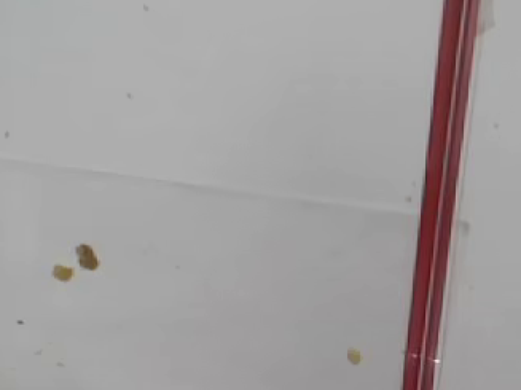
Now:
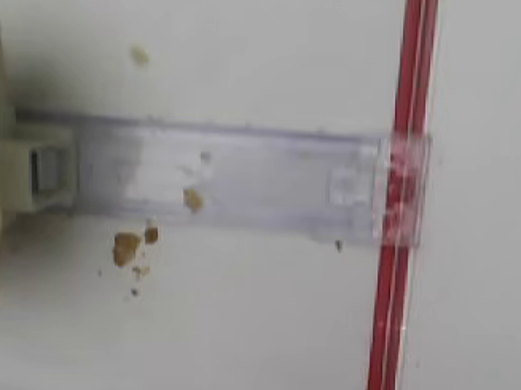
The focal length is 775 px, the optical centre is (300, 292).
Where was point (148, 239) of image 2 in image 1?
out of view
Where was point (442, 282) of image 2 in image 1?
out of view
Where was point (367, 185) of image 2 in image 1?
out of view
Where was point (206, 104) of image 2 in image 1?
out of view
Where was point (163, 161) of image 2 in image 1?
out of view
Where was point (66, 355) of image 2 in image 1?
out of view
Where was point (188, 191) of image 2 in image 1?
out of view
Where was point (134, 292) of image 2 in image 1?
out of view
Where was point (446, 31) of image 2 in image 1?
out of view
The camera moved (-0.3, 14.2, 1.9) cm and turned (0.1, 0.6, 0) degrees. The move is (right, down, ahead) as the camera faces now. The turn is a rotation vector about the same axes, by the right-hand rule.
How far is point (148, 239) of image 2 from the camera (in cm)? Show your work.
Same point in image 1: out of view, so can't triangulate
Depth ≈ 27.1 cm
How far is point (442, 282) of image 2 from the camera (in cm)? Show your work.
Same point in image 1: out of view, so can't triangulate
Depth ≈ 27.1 cm
